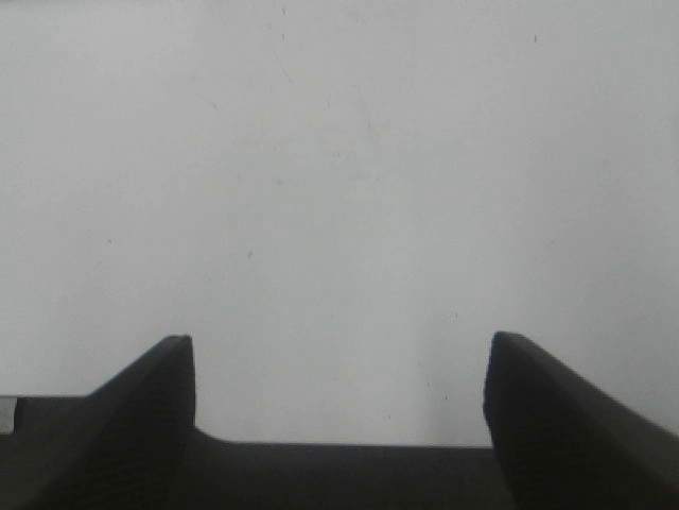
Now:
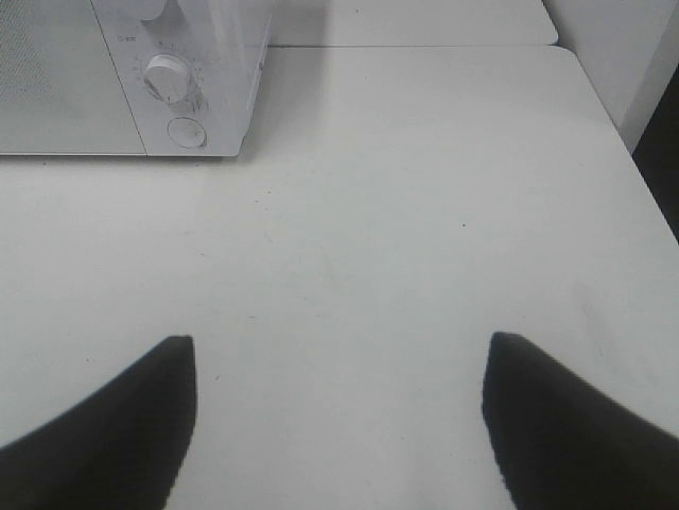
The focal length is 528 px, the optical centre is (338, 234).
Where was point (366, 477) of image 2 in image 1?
[415, 356]
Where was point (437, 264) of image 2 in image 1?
[495, 100]
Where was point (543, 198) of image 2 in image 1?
out of view
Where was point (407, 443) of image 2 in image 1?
[459, 319]
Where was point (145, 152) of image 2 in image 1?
out of view
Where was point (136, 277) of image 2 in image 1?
[141, 143]
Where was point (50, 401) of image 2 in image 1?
[75, 288]
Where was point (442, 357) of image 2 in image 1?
[500, 219]
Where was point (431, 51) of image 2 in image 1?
out of view
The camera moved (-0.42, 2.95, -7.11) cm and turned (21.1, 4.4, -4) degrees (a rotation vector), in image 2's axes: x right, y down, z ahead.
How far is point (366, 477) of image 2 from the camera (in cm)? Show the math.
In image 1: (415, 356)
Lens distortion: small
With the camera's turn undone = (415, 356) rotated by (-21.1, -4.4, 4) degrees = (366, 594)
Disparity in y = 594 - 477 = 117 px
Pixels from centre = 594 - 234 = 360 px
Depth = (focal length * move down - pixels from centre * move ahead) / disparity = (528 * 2.95 - 360 * (-7.11)) / 117 = (1557.6 - (-2559.6)) / 117 = 4117.2 / 117 = 35.2 cm
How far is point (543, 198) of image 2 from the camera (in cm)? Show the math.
In image 1: out of view, so can't triangulate
Depth by eye: about 51.3 cm
